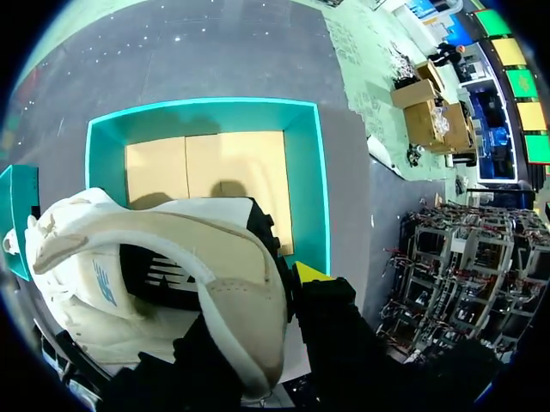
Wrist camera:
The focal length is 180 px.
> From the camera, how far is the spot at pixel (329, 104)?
134.7 centimetres.
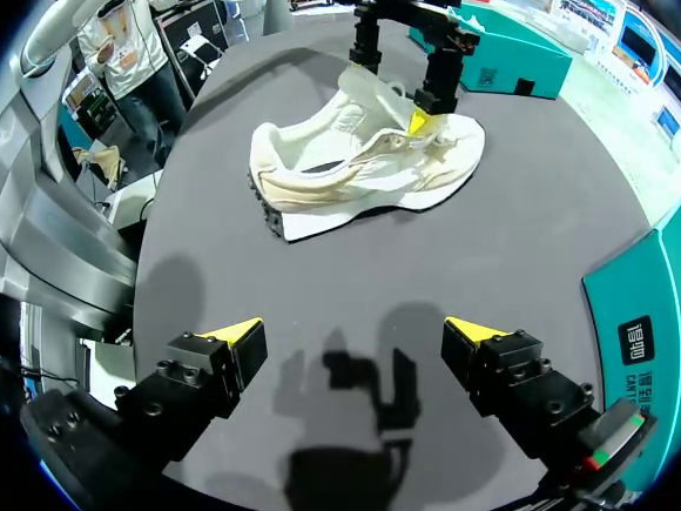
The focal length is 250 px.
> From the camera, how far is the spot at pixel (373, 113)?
23.4 centimetres.
